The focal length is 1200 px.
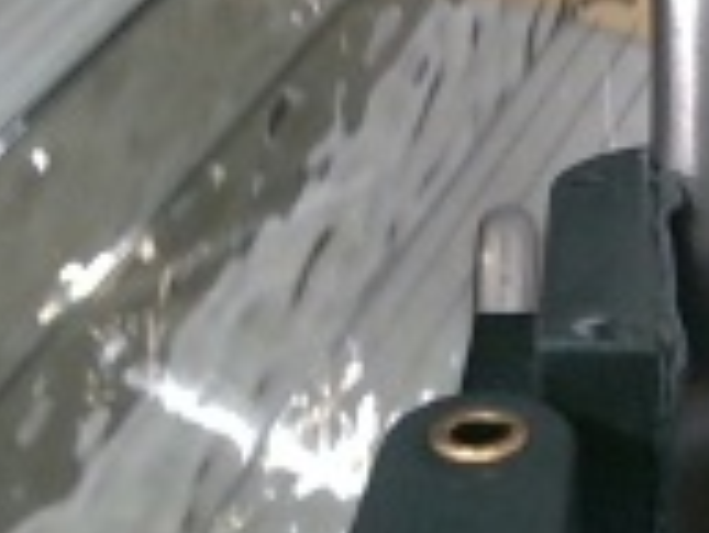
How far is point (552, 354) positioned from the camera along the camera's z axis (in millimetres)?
72

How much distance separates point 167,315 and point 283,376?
0.046 meters

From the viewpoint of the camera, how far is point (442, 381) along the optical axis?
0.834 feet

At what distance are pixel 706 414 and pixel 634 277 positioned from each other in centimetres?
2.0

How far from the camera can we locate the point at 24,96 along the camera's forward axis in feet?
1.075

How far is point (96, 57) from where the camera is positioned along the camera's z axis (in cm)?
22.1

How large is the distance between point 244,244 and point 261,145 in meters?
0.019

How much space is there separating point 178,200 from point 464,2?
3.47 inches

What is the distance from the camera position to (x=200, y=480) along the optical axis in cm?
24.1

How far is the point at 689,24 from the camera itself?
0.084 m

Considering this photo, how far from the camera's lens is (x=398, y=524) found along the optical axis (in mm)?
63

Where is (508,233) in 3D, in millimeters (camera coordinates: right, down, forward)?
(35, -7, 268)

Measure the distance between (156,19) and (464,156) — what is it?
0.085 m

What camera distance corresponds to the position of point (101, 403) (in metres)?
0.207

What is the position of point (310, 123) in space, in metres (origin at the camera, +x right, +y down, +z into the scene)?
(-0.007, -0.027, 0.225)

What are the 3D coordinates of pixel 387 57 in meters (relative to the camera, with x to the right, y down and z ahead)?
(0.007, -0.042, 0.239)

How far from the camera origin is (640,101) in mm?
285
